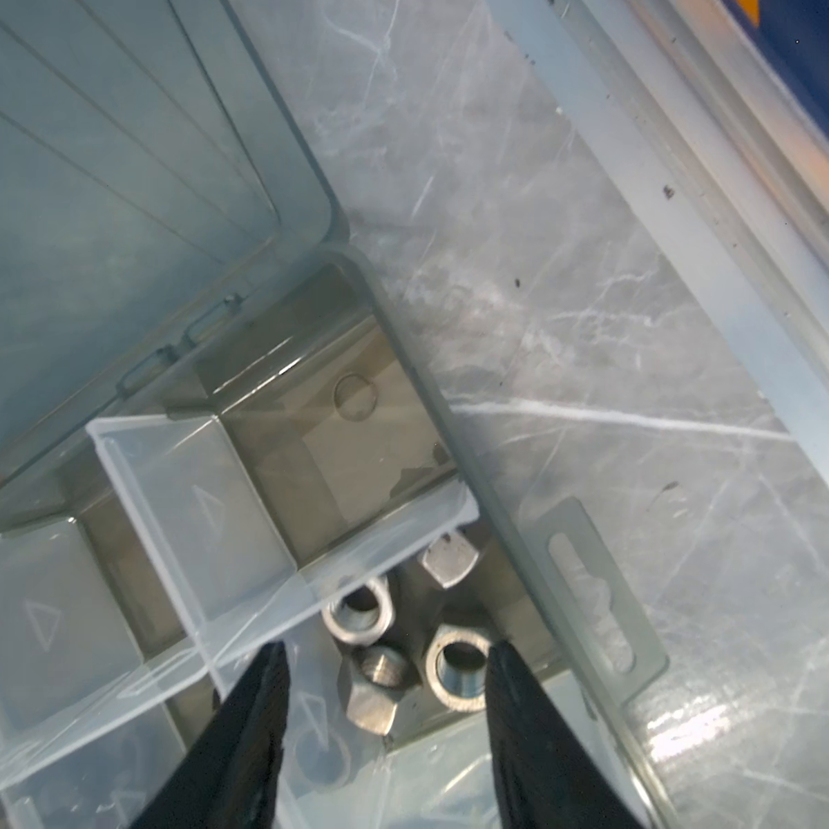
What's the depth of the aluminium rail located at x=778, y=357 in this frame (mm)? A rough figure will do. Format: JSON
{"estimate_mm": 146}
Give the two-axis move, ignoring depth, that centers the gripper on the aluminium rail located at x=778, y=357. Report lengths in mm. A rough figure will do. Format: JSON Use signs: + is right and up.
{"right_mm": 122, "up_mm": 35}
